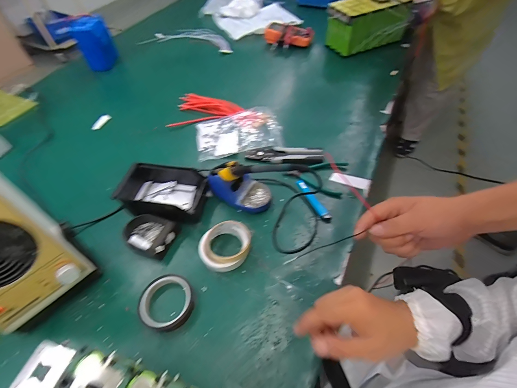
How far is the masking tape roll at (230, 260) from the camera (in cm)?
52.7
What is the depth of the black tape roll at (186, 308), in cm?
47.2
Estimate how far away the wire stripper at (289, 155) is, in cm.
68.5
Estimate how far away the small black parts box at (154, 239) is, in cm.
55.2
